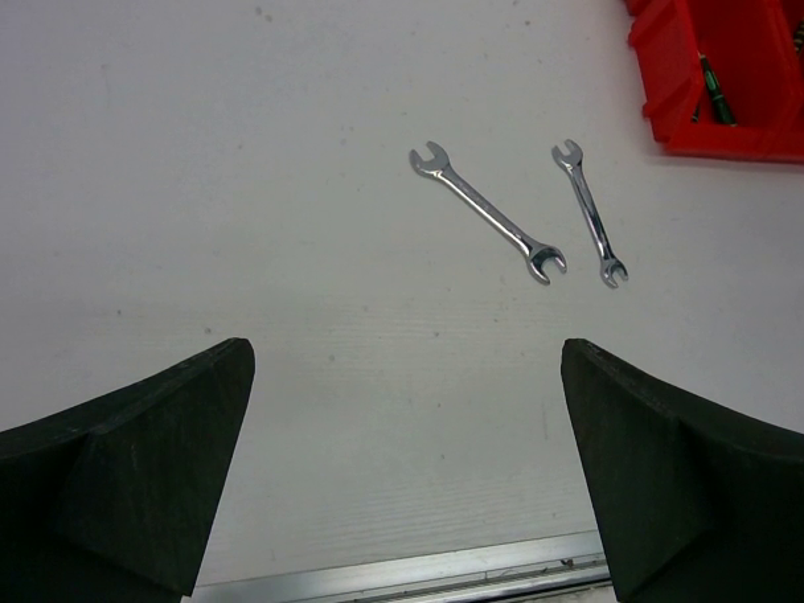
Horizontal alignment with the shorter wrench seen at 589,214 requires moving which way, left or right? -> right
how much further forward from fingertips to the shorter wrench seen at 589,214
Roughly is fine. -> 0.28 metres
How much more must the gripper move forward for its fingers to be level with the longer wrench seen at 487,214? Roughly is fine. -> 0.26 metres
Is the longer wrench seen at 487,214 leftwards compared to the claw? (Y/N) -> N
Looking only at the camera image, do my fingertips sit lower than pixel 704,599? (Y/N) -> N
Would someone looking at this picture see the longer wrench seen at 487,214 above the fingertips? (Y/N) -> Y
